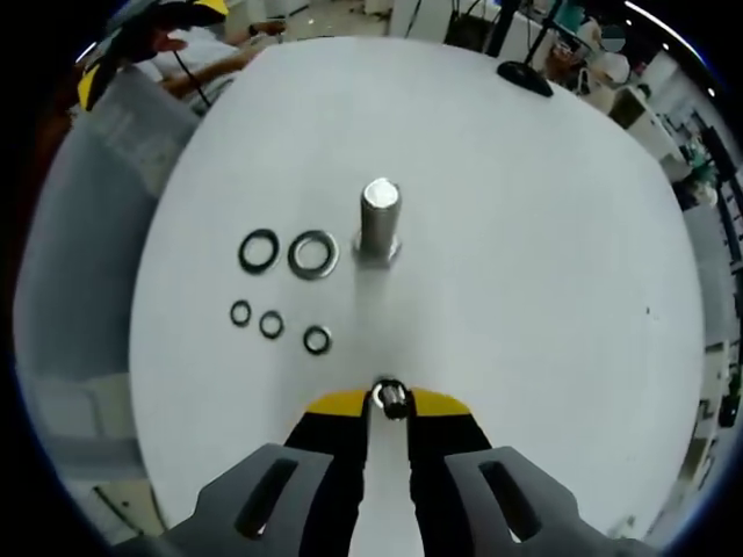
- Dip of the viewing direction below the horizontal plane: 75°
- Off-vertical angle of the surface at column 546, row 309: 90°
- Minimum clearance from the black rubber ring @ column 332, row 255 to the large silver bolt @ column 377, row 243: 13 millimeters
